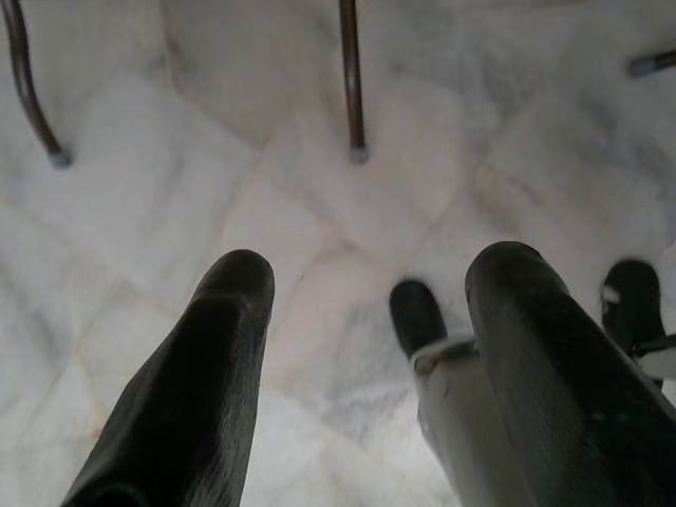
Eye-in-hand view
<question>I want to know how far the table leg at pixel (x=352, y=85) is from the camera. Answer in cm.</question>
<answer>I'd estimate 53.2 centimetres.</answer>
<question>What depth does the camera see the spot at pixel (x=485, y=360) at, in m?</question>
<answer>That's 0.096 metres.</answer>
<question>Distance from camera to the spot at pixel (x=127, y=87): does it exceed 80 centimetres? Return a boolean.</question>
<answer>false</answer>
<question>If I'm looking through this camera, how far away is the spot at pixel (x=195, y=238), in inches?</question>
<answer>It's roughly 25.1 inches from the lens.</answer>
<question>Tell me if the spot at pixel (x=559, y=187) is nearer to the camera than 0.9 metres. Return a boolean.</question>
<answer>true</answer>
